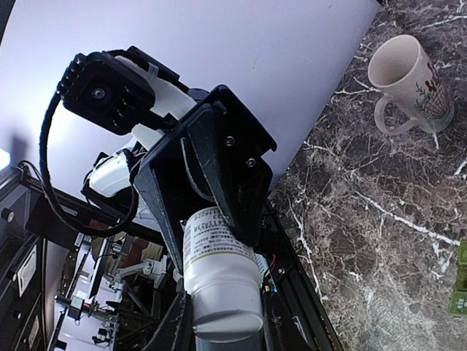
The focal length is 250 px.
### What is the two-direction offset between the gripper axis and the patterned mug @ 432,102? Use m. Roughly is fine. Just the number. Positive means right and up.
0.28, 0.07

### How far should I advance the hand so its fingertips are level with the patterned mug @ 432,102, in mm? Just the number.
205

